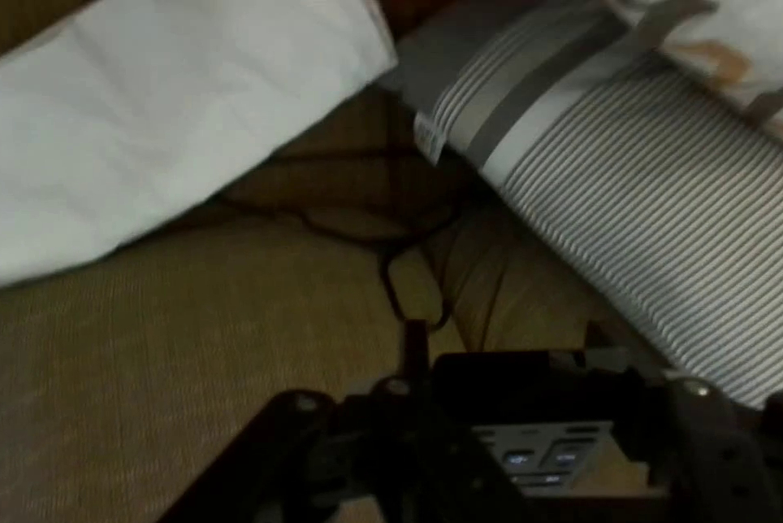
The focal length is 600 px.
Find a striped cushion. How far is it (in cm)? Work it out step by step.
Pixel: (746, 261)
Opposite edges: (611, 299), (739, 121)
Size in pixels = sqrt((739 - 611)**2 + (299 - 121)**2) = 219 px
Actual size ~ 19.4 cm
Distance = focal length * actual size / size in pixels = 600 * 19.4 / 219 = 53.2 cm
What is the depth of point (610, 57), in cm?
56.7
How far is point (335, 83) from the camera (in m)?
0.590
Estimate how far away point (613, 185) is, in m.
0.548
